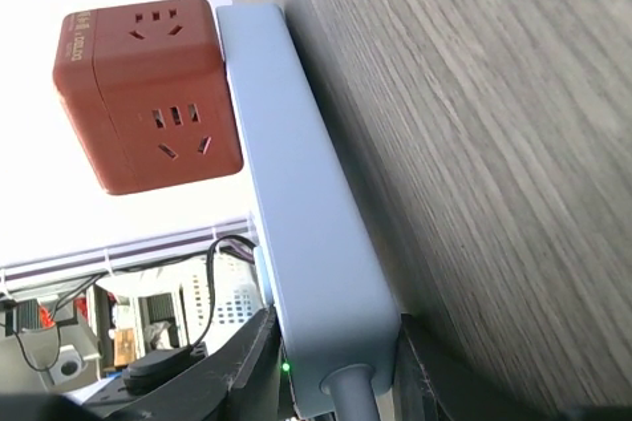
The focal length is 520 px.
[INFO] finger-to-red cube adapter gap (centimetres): 10.7
